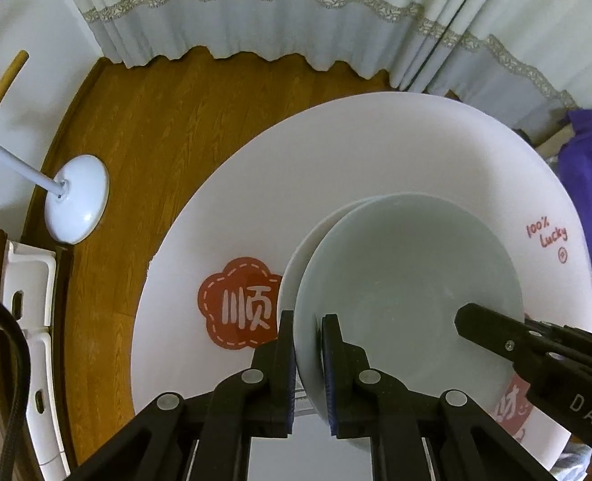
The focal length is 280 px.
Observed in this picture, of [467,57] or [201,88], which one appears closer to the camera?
[467,57]

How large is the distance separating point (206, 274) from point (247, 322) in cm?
5.2

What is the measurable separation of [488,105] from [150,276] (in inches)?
54.18

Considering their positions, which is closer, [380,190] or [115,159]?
[380,190]

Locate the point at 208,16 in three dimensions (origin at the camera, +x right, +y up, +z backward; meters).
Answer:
(-0.354, 0.883, -0.819)

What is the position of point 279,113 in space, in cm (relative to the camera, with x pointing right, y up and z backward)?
(-6.6, 50.4, -104.7)

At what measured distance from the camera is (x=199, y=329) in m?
0.21

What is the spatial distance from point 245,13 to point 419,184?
102.0 cm

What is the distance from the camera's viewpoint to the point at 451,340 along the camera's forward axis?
0.14 meters

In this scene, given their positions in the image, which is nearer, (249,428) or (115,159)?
(249,428)

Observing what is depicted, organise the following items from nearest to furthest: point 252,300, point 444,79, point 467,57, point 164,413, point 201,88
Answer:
point 164,413, point 252,300, point 467,57, point 444,79, point 201,88

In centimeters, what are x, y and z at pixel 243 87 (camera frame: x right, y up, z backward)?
(-22.7, 65.0, -106.9)

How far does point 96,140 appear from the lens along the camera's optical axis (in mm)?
997

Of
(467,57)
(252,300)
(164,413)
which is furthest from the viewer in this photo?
(467,57)

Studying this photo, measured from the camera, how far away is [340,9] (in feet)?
2.37

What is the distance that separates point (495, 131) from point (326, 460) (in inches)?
16.85

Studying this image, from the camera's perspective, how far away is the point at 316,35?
2.903 feet

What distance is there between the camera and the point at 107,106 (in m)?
1.03

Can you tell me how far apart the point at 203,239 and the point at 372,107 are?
22.1 centimetres

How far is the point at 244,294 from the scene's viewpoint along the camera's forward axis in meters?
0.22

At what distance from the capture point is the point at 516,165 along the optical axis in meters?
0.28

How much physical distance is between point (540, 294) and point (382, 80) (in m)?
1.14

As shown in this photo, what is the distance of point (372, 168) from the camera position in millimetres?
265
